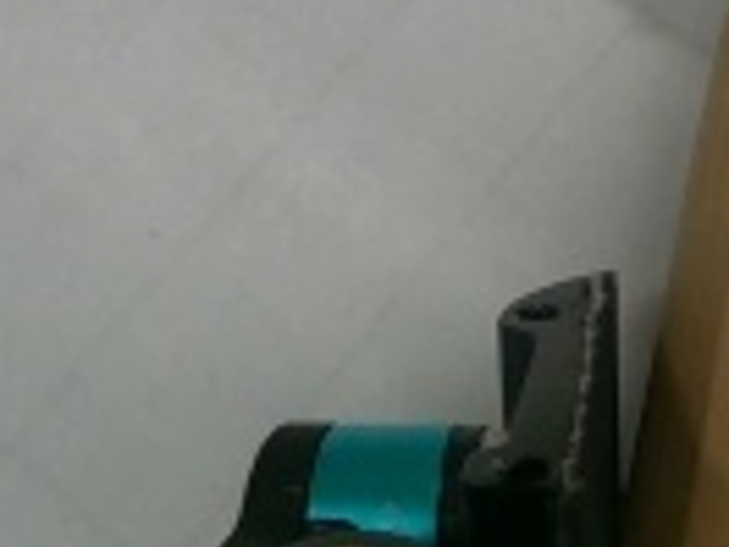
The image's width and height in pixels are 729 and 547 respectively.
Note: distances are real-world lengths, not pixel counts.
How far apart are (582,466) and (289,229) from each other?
0.058 m

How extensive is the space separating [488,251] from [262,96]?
0.091ft

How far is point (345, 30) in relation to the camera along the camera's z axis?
12.4 cm

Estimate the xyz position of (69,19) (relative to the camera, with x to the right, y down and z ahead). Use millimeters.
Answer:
(-28, -25, 132)

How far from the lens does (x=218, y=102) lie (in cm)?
12.5

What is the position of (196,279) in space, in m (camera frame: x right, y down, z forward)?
(-0.015, 0.001, 0.121)

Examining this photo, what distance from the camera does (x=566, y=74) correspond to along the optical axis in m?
0.117

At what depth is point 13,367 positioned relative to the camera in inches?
4.85

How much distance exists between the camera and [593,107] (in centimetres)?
11.5

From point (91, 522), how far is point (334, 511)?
1.99 inches

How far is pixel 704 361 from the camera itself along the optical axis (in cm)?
7.9

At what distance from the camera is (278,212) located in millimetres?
120

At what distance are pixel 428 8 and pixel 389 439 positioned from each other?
0.195ft

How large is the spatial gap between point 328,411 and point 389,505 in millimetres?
42

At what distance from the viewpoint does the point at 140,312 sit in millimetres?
121

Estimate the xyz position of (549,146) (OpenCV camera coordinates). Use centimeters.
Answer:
(1.8, -1.2, 11.5)

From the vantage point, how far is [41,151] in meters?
0.128
